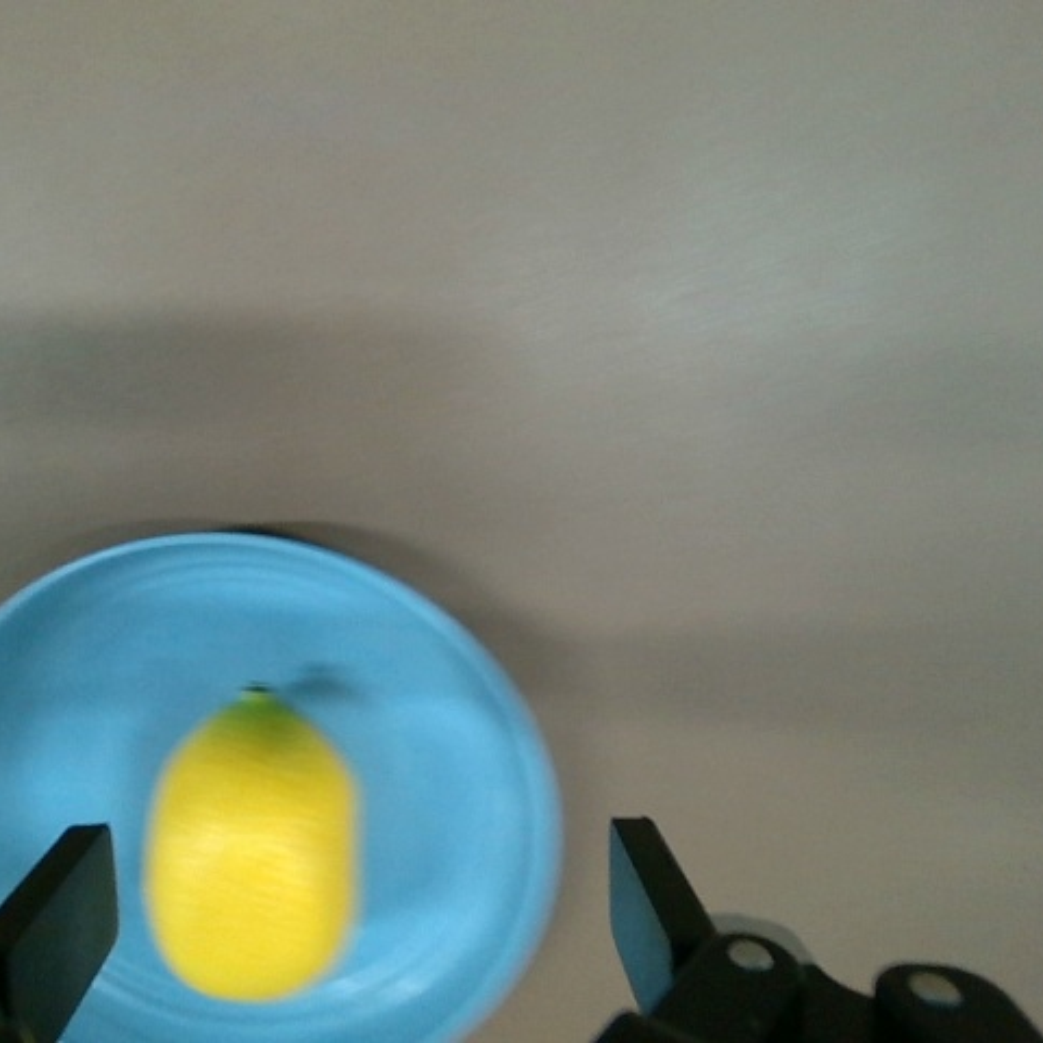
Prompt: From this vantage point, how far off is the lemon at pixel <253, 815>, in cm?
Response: 22.5 centimeters.

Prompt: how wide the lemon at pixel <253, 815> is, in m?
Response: 0.058 meters.

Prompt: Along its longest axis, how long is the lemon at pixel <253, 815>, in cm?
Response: 8.6 centimeters.

